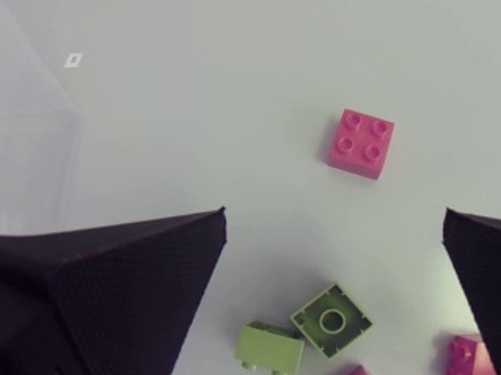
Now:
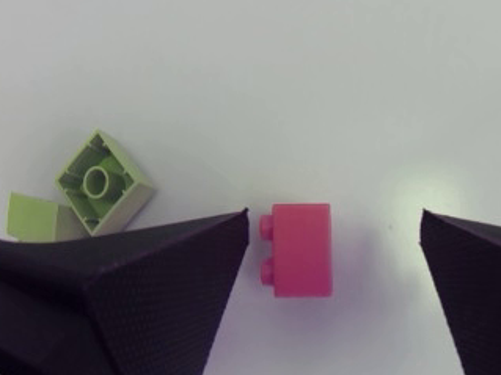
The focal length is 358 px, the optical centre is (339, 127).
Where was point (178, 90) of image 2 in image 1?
[386, 241]
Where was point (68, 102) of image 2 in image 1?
[273, 234]
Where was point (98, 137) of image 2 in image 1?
[333, 285]
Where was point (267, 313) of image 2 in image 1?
out of view
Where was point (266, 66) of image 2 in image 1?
hidden
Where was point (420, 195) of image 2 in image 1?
out of view
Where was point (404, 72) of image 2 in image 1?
out of view
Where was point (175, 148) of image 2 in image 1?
[384, 288]
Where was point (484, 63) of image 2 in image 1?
out of view
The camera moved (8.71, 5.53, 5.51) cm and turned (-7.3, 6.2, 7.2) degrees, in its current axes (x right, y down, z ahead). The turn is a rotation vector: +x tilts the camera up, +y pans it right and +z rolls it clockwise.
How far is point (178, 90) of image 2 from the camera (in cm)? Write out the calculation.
Same point in image 1: (386, 241)
Lens distortion: too large to triangulate
Estimated depth ≈ 15.4 cm
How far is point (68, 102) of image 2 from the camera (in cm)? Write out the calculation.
Same point in image 1: (273, 234)
Lens distortion: too large to triangulate
Estimated depth ≈ 14.7 cm
